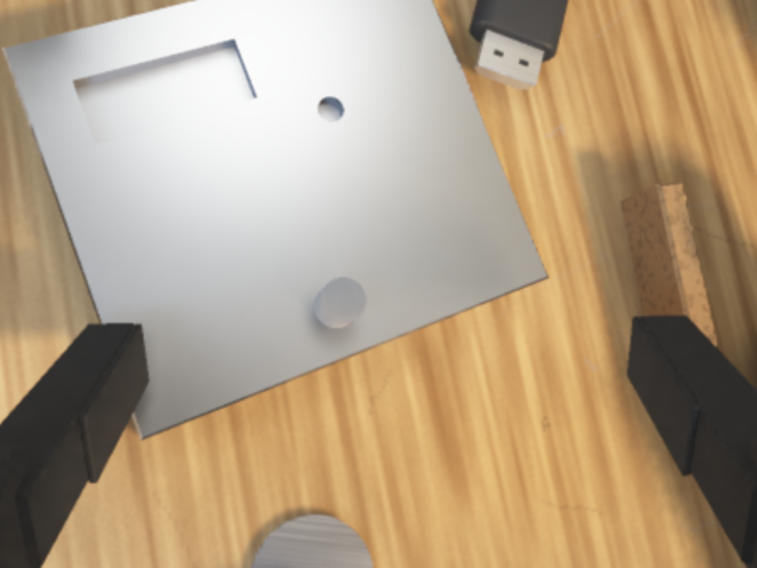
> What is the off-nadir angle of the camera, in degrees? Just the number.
16
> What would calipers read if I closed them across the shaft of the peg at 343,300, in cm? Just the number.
0.8
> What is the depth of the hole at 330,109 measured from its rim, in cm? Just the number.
0.4
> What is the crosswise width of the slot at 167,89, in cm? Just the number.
1.3
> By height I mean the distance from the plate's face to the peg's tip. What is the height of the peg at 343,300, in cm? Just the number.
0.8
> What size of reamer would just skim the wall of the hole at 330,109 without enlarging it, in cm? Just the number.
0.6
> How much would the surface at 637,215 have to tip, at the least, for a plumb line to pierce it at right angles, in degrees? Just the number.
90
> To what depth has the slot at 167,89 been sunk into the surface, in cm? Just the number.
0.4
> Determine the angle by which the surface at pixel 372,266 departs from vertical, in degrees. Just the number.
90
